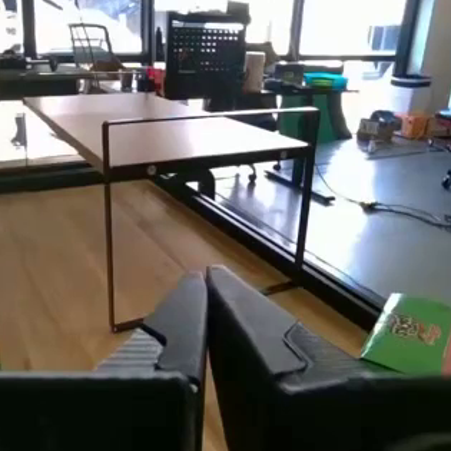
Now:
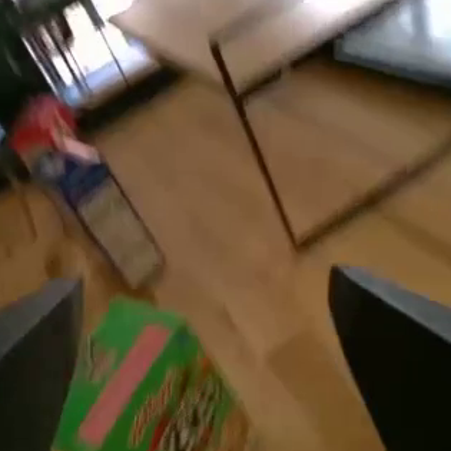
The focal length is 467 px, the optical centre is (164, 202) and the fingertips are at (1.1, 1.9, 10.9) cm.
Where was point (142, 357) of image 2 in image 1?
out of view
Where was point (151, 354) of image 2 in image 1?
out of view
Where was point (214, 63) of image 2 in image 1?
[100, 141]
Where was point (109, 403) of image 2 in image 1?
out of view
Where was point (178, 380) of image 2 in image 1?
out of view
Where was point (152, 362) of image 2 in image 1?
out of view
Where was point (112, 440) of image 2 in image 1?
out of view
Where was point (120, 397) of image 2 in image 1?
out of view
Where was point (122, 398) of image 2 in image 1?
out of view
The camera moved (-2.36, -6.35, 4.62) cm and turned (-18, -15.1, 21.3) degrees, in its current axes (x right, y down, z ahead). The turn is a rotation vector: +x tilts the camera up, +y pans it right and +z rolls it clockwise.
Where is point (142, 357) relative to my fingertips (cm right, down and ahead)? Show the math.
Match in image 1: out of view, so can't triangulate
Depth by eye ≈ 19.5 cm
Right of the camera = (x - centre x) · depth / focal length = (142 - 164) · 19.5 / 467 = -0.9 cm
Down from the camera = (y - centre y) · depth / focal length = (357 - 202) · 19.5 / 467 = 6.5 cm
From the fingertips = (right, down, depth) - fingertips = (-0.9, 6.5, 19.5) - (1.1, 1.9, 10.9) = (-2.0, 4.6, 8.6) cm
Between the fingers? no
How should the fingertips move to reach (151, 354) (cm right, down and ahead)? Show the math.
Match in image 1: out of view, so can't triangulate
Depth by eye ≈ 19.5 cm
Right of the camera = (x - centre x) · depth / focal length = (151 - 164) · 19.5 / 467 = -0.5 cm
Down from the camera = (y - centre y) · depth / focal length = (354 - 202) · 19.5 / 467 = 6.3 cm
From the fingertips = (right, down, depth) - fingertips = (-0.5, 6.3, 19.5) - (1.1, 1.9, 10.9) = (-1.6, 4.4, 8.6) cm
Between the fingers? no
